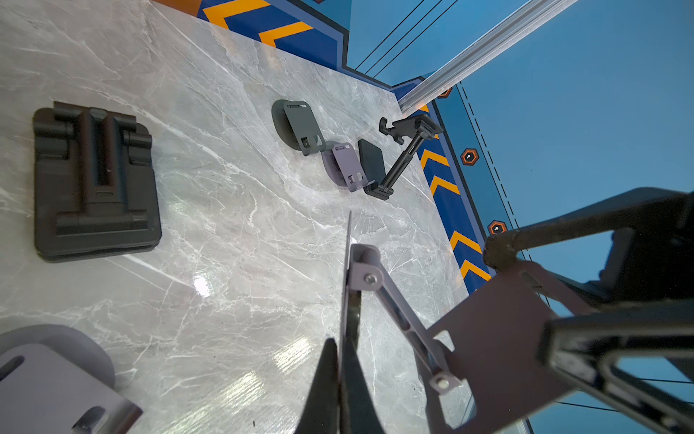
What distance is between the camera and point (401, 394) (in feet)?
1.199

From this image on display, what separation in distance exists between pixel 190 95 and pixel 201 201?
0.401ft

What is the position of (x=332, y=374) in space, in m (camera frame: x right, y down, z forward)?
(-0.002, 0.046, 0.074)

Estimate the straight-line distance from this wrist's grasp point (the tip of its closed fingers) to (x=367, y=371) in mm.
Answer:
287

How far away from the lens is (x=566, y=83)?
0.516m

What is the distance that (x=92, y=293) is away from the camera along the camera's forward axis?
18.2 cm

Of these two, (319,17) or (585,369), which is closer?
(585,369)

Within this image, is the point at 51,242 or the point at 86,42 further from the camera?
the point at 86,42

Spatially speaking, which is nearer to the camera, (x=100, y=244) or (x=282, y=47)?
(x=100, y=244)

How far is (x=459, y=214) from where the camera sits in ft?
2.262

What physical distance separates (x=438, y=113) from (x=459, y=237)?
337 mm

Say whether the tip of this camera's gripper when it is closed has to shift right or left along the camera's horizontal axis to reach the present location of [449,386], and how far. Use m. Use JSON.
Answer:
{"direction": "right", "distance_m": 0.053}

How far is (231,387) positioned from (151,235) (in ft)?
0.477

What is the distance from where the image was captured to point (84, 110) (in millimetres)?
189

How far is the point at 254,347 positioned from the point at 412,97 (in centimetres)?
70.3

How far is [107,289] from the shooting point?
188mm

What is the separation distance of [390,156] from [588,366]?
0.524 meters

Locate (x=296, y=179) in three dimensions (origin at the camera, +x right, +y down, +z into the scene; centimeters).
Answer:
(-6.2, -4.5, 35.1)

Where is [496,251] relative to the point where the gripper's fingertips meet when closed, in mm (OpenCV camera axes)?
(85, -31, 36)

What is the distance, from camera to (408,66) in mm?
598

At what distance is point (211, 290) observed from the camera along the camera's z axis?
0.236 meters

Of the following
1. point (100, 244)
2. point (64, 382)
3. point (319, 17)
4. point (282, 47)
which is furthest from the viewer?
point (282, 47)

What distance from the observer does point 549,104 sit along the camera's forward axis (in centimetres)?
53.7

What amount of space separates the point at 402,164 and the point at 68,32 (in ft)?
1.407

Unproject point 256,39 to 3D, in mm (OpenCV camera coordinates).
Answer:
(-133, -263, 394)

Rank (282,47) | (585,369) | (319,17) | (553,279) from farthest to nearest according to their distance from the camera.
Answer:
(282,47) > (319,17) > (553,279) > (585,369)

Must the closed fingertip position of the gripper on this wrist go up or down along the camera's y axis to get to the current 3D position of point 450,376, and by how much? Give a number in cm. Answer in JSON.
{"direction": "down", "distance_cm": 2.3}
